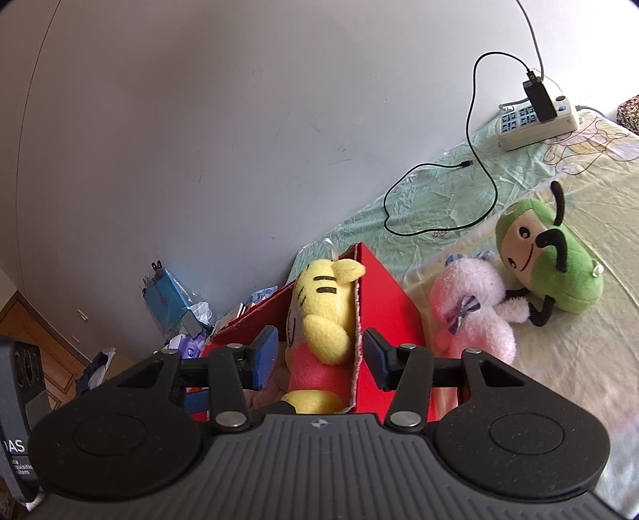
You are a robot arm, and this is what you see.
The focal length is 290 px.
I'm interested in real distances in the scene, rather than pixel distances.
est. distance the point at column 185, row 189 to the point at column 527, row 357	83.2 cm
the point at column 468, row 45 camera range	44.0 cm
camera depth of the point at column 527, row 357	20.9 cm
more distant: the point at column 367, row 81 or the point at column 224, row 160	the point at column 224, row 160
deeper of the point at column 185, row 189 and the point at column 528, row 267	the point at column 185, row 189
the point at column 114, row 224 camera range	87.4 cm
